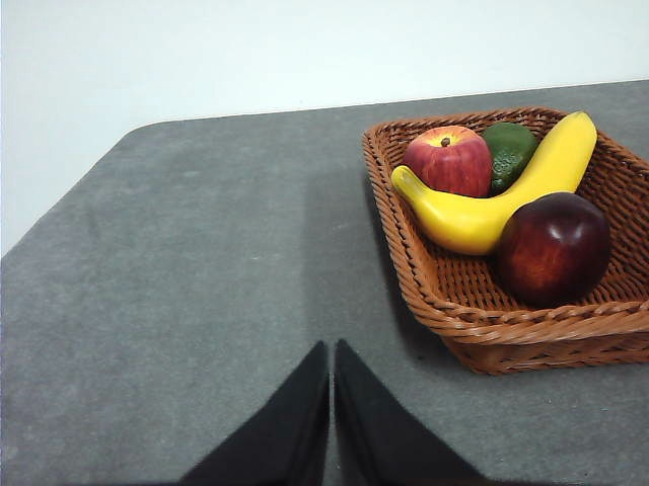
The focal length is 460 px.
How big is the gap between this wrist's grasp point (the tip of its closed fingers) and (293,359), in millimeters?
165

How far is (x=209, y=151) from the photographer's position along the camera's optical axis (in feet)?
1.954

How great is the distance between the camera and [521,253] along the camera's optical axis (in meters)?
0.275

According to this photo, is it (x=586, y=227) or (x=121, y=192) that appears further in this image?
(x=121, y=192)

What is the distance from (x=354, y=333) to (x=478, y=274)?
0.098 meters

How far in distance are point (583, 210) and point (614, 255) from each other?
0.087 metres

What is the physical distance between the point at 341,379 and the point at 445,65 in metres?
0.682

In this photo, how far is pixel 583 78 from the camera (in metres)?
0.715

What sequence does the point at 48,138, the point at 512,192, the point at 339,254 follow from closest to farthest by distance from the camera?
the point at 512,192 → the point at 339,254 → the point at 48,138

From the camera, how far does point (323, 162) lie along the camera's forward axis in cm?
53.8

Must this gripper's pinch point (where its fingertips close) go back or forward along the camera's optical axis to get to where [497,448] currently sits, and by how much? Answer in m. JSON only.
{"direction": "forward", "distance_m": 0.100}

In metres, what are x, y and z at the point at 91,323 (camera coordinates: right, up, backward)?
(-0.168, -0.056, -0.323)

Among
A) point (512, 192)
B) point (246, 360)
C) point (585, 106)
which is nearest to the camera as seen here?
point (246, 360)

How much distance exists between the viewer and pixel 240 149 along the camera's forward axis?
0.594 meters

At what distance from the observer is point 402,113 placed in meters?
0.668

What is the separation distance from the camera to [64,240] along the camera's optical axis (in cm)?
42.4

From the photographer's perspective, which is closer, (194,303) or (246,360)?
(246,360)

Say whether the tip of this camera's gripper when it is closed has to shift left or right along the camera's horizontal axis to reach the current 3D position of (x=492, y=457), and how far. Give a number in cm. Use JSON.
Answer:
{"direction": "right", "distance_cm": 7.5}

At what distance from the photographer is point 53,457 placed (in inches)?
9.30

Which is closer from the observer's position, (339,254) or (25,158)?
(339,254)

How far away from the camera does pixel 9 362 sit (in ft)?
0.970

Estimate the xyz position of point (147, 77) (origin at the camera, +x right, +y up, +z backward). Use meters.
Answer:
(-0.268, 0.242, -0.672)

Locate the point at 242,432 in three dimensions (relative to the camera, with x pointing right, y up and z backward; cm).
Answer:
(-1.5, -3.3, -7.9)

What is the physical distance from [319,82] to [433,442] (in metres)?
0.676

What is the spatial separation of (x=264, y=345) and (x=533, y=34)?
2.065 ft

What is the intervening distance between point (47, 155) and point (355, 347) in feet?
2.190

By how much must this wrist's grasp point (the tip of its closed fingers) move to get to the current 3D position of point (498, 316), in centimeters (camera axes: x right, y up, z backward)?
(7.3, -0.3, -8.3)
